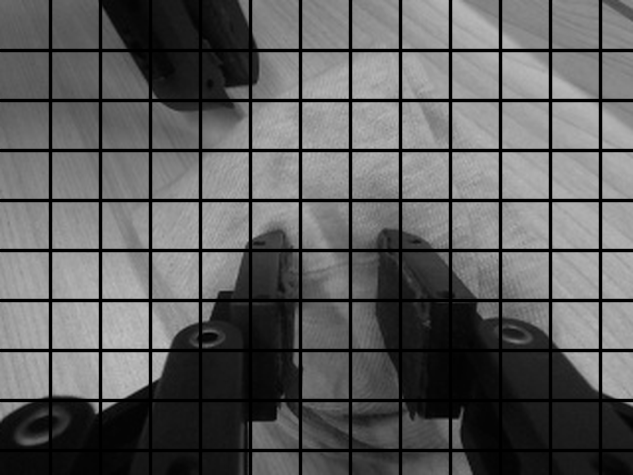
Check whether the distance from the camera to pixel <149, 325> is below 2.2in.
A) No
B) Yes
A)
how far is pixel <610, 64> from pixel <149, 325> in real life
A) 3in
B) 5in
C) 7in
C)
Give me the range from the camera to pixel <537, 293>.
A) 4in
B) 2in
A)
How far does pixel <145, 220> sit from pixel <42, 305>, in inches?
2in
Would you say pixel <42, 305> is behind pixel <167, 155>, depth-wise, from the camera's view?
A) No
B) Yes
A)
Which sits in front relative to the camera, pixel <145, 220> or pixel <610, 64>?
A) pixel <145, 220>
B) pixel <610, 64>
A)
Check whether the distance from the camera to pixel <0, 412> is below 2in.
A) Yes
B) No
B)
